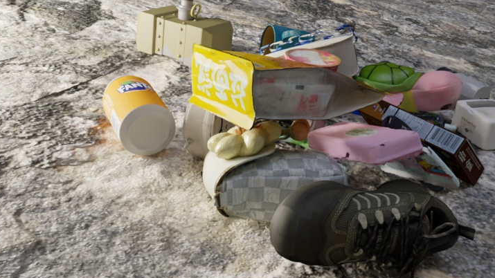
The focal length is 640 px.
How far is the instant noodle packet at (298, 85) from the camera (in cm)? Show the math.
Edges: (191, 70), (380, 100)
True span: about 24.8 cm
Span in pixels = sqrt((380 - 191)^2 + (100 - 70)^2) = 191 px
Depth = focal length * true span / span in pixels = 640 * 24.8 / 191 = 83.1 cm
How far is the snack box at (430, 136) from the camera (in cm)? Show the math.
Edges: (368, 105), (481, 175)
True span: about 20.2 cm
Span in pixels = sqrt((481 - 368)^2 + (175 - 105)^2) = 133 px
Depth = focal length * true span / span in pixels = 640 * 20.2 / 133 = 97.2 cm
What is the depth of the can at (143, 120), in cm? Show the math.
Edges: (113, 80), (162, 150)
True span: about 12.6 cm
Span in pixels = sqrt((162 - 113)^2 + (150 - 80)^2) = 85 px
Depth = focal length * true span / span in pixels = 640 * 12.6 / 85 = 94.9 cm
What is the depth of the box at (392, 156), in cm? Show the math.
Edges: (309, 134), (459, 181)
True span: about 20.9 cm
Span in pixels = sqrt((459 - 309)^2 + (181 - 134)^2) = 157 px
Depth = focal length * true span / span in pixels = 640 * 20.9 / 157 = 85.2 cm
